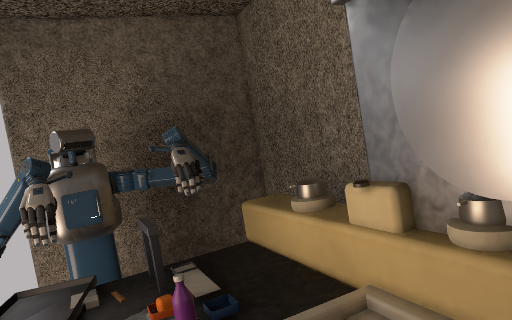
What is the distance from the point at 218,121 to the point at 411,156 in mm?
2377

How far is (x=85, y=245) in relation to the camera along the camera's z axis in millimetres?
2203

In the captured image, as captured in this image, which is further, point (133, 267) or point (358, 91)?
point (133, 267)

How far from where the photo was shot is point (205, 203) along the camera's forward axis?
10.685ft

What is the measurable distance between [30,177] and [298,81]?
5.974 feet

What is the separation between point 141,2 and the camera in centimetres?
280.0

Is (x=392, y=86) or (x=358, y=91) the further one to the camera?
(x=358, y=91)

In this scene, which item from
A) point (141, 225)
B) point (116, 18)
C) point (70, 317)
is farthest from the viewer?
point (116, 18)

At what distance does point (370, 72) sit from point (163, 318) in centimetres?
106.0

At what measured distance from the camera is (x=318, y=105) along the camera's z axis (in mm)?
2515

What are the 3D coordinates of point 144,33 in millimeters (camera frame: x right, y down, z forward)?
(-906, -1028, 3061)

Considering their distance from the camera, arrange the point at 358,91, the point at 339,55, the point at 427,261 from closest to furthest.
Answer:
the point at 427,261 < the point at 358,91 < the point at 339,55

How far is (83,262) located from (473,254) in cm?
204.4

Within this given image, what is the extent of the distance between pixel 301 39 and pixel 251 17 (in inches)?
30.57

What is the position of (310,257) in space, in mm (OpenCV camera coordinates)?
(220, 394, 1524)

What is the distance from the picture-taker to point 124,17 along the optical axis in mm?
3011

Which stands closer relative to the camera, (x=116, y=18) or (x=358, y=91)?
(x=358, y=91)

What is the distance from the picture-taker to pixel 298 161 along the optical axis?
2.873 meters

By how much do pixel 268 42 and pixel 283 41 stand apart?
0.231 metres

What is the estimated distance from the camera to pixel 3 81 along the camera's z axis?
265.1cm

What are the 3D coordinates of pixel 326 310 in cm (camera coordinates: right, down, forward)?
(20.5, 43.7, 109.5)

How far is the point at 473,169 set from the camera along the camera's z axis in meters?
0.868

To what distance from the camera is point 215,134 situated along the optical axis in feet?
10.838
